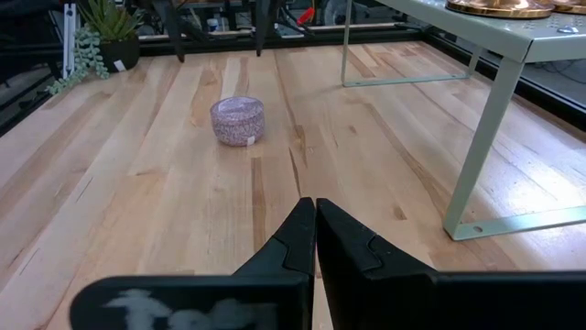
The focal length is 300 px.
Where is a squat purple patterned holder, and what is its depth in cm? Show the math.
Location: (239, 111)
Endpoints: (213, 122), (264, 119)
Span in pixels = √((264 − 213)² + (122 − 119)²) = 51 px
Real span ≈ 5.8 cm
Distance from the camera = focal length × real span / span in pixels = 300 × 5.8 / 51 = 34.1 cm
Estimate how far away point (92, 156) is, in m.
0.341
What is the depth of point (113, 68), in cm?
55.2
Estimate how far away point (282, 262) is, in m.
0.062
